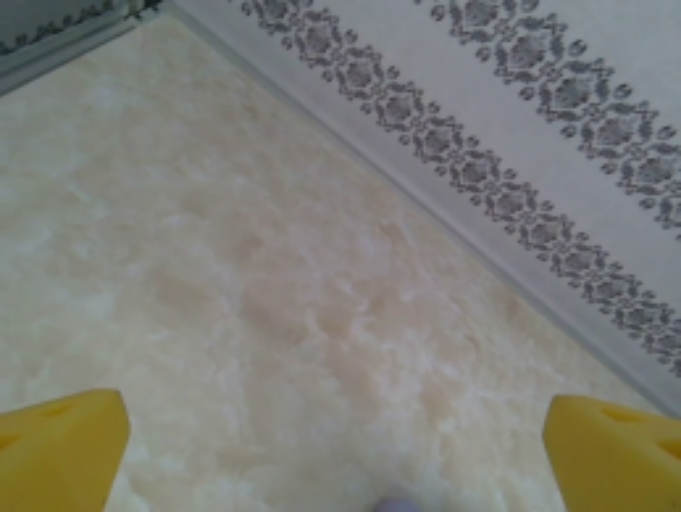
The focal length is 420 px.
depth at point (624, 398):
570 millimetres
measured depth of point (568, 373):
538 millimetres
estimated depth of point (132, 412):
300 millimetres
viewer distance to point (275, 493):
320 millimetres
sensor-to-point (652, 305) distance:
530 millimetres
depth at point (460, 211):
554 millimetres
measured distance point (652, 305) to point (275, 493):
514 millimetres
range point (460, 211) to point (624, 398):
346 millimetres
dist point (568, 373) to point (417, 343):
242 millimetres
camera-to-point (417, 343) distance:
445 millimetres
